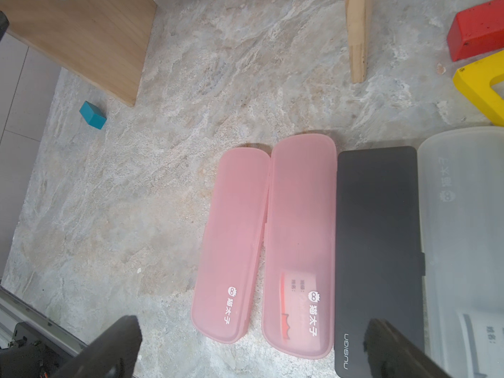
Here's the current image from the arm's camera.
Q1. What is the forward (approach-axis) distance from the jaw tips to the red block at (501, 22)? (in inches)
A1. Around 7.2 in forward.

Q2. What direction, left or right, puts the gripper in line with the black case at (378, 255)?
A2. For the black case at (378, 255), it's right.

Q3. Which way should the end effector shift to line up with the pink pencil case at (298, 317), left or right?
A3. Right, no doubt.

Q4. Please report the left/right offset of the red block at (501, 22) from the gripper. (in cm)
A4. From here, 21.2 cm to the right.

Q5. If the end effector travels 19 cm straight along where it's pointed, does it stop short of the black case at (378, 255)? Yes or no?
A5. No

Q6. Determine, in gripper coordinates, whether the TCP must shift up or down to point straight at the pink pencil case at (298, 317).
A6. Shift down.

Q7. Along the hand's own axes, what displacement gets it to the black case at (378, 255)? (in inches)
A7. The gripper should go 4.6 in to the right, 2.3 in down and 4.3 in forward.

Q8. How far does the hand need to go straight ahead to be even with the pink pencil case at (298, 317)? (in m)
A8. 0.101 m or so.

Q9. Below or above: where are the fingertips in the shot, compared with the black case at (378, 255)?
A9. The fingertips appear below the black case at (378, 255) in the shot.

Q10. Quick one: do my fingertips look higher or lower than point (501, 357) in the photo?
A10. The fingertips are higher in the photo.

